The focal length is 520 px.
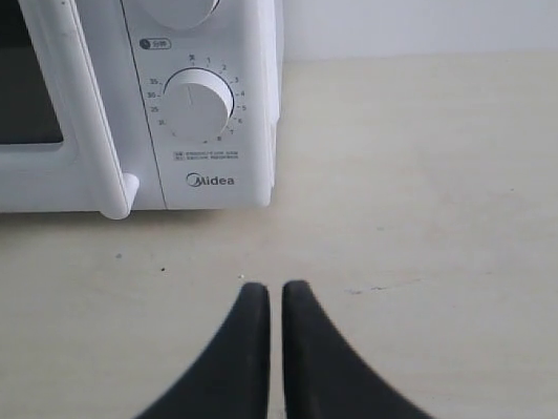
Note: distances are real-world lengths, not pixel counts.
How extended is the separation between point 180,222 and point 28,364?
0.148 m

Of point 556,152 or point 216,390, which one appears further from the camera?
point 556,152

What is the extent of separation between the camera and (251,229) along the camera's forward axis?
1.343ft

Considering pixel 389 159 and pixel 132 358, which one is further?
pixel 389 159

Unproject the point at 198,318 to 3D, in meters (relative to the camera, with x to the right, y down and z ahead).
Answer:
(-0.052, 0.071, 0.342)

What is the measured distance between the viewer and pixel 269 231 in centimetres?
40.6

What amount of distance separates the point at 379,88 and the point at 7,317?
17.17 inches

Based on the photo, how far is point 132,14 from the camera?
0.989ft

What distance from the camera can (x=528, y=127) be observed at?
509mm

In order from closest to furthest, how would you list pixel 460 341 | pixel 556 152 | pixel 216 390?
1. pixel 216 390
2. pixel 460 341
3. pixel 556 152

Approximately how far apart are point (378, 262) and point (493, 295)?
78 millimetres

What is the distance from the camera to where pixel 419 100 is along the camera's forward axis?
56.4 centimetres

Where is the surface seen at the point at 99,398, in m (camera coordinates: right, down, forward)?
(-0.102, 0.107, 0.302)

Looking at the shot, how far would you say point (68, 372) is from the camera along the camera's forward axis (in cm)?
31.6

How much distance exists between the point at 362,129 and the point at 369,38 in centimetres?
18.1

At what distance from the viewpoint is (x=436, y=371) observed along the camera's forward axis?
1.003 ft

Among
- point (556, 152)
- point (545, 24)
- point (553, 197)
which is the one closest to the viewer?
point (553, 197)

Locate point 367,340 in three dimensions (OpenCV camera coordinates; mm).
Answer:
(54, 80, 324)

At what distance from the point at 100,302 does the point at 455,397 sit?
0.759 ft

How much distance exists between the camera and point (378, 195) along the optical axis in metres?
0.435

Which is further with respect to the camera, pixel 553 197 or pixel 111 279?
pixel 553 197

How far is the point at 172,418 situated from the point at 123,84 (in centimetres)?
29.8

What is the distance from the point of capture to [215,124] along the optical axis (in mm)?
331
